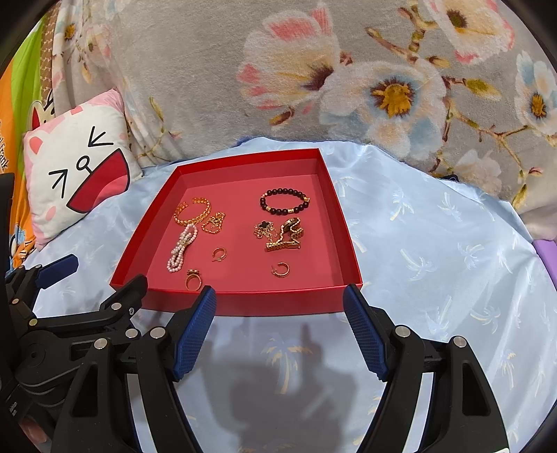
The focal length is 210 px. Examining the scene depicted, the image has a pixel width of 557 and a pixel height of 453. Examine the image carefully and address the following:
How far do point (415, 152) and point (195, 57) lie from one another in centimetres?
43.5

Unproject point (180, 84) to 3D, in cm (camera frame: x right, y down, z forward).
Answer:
(-19.9, -29.8, 32.0)

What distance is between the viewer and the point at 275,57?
254 mm

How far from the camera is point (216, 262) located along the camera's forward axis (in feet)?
0.794

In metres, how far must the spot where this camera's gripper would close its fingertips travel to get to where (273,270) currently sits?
0.098

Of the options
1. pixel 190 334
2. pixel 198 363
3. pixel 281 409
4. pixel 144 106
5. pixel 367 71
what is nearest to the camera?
pixel 190 334

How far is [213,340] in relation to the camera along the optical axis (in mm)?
175

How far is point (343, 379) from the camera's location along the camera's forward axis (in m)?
0.142

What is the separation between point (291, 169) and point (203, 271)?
8.37 inches

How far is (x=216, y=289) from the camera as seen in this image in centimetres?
21.7

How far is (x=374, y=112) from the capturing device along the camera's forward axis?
281 mm

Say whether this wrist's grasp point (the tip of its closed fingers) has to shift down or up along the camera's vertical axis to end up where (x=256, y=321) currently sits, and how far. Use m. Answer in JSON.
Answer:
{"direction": "down", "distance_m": 0.046}

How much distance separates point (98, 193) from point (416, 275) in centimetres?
61.9

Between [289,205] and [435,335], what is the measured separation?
24.6cm

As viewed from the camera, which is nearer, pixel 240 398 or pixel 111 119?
pixel 240 398

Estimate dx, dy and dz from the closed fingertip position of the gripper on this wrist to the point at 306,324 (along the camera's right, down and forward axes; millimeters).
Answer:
(23, 46, 56)

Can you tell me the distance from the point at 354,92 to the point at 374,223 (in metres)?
0.209

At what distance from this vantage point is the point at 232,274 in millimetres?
229

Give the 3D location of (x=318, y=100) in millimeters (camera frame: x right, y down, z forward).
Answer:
(63, -218, 302)

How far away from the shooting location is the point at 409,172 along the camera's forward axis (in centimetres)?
29.1

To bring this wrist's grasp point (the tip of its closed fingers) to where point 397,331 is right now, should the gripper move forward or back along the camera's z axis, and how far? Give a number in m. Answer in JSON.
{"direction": "back", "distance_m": 0.060}

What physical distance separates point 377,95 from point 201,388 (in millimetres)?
422

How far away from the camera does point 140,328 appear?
7.06 inches

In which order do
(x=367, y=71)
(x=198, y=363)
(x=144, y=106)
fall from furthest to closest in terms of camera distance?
(x=144, y=106), (x=367, y=71), (x=198, y=363)

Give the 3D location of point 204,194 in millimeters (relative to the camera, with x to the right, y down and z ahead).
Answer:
(-126, -67, 342)

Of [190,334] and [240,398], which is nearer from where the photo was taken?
[190,334]

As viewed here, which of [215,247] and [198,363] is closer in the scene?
[198,363]
